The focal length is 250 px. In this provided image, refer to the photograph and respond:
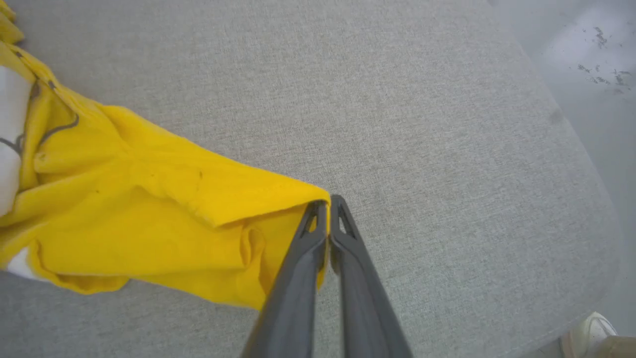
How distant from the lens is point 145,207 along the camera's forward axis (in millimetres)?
139

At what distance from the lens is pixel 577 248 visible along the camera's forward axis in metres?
0.17

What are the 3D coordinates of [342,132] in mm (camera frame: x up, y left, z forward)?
(34, -18, 180)

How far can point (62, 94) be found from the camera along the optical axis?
151 millimetres

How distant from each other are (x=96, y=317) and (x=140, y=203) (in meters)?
0.07

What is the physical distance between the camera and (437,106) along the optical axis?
191mm

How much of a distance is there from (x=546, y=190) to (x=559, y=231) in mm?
32

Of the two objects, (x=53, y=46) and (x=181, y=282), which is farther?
(x=53, y=46)

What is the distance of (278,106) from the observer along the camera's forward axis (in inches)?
7.12

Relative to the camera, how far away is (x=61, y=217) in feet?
0.42

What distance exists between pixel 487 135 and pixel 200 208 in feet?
0.69

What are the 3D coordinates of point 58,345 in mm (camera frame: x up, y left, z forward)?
(-95, 148, 128)

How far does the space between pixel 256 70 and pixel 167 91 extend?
6.5 centimetres

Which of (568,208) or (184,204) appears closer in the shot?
(184,204)

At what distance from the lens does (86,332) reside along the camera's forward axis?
13.2 centimetres

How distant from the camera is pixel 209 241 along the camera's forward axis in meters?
0.13

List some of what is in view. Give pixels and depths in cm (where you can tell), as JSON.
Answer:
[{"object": "white shoe", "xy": [592, 330]}, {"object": "garment", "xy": [149, 209], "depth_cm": 13.8}]

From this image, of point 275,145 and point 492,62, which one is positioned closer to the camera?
point 275,145
